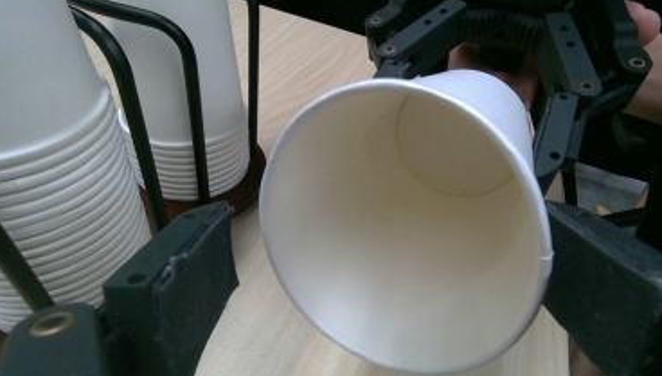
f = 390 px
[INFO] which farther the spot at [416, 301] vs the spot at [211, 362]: The spot at [211, 362]
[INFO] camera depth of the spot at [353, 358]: 0.20 m
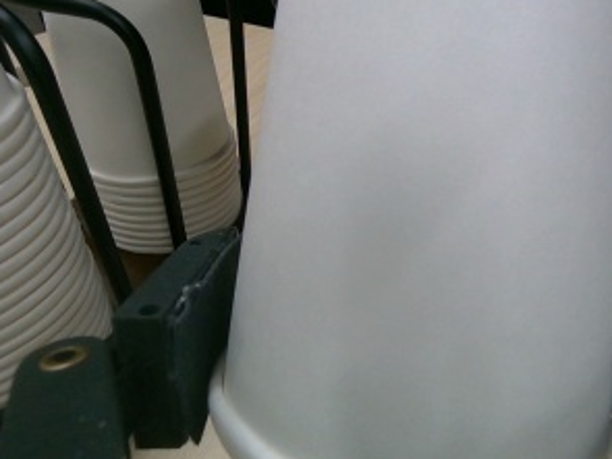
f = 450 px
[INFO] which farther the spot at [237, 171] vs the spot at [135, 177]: The spot at [237, 171]
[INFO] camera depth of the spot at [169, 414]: 0.07 m
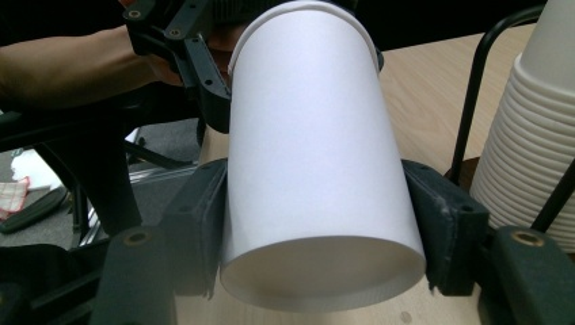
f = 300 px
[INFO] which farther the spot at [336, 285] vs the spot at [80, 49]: The spot at [80, 49]
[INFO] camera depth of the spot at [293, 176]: 0.06 m
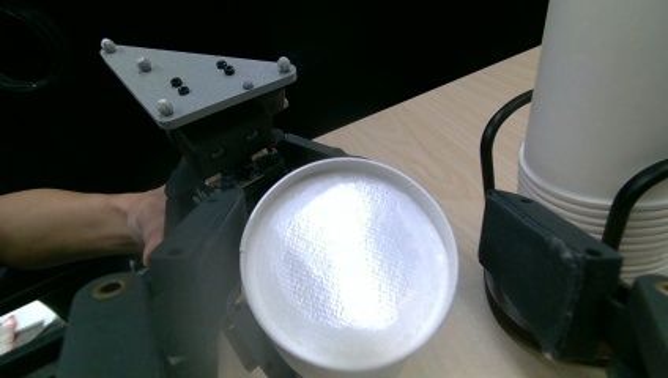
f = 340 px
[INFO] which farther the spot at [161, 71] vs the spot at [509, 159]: The spot at [509, 159]
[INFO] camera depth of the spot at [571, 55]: 0.13 m
